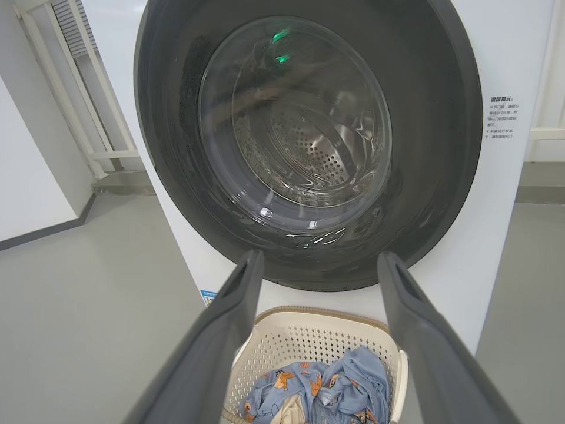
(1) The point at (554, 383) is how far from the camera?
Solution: 0.446 m
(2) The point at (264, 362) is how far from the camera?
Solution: 0.559 m
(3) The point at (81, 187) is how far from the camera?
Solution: 1.549 m
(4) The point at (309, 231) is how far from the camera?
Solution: 0.465 m
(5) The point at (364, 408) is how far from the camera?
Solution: 0.428 m
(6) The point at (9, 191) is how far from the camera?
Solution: 1.318 m
